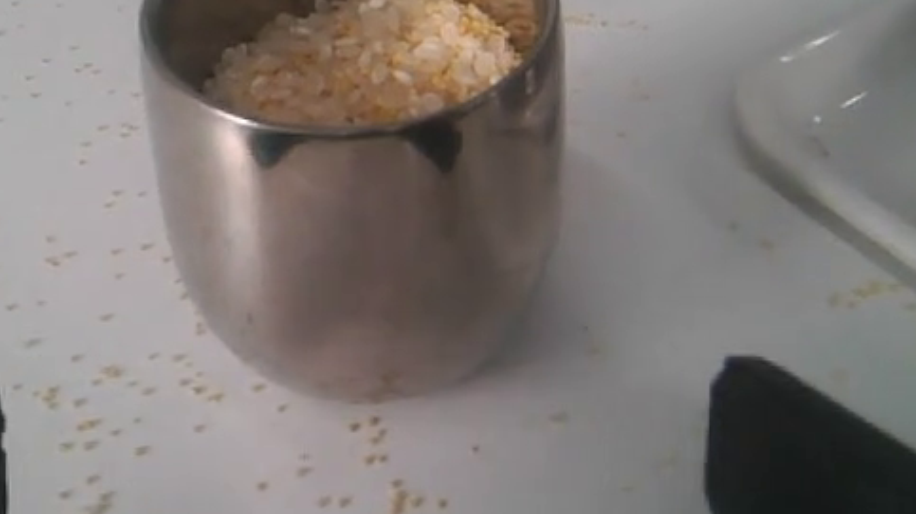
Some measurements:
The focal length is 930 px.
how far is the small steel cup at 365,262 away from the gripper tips 3.2 centimeters.
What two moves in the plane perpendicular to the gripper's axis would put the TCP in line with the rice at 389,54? 0.7 centimeters to the right, 3.2 centimeters up.
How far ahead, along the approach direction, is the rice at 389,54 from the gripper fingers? 7.1 centimeters.
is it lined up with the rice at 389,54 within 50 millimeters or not Yes.
